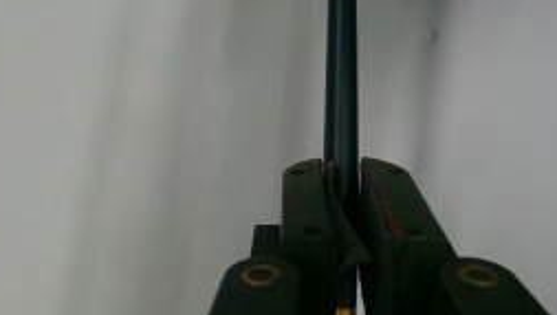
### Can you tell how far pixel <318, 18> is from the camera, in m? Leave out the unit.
0.159

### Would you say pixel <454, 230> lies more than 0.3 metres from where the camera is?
No

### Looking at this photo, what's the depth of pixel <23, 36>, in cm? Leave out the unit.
17.4

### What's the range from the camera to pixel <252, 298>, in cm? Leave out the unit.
6.5

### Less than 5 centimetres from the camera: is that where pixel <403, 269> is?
No

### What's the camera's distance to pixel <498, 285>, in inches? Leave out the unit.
2.6

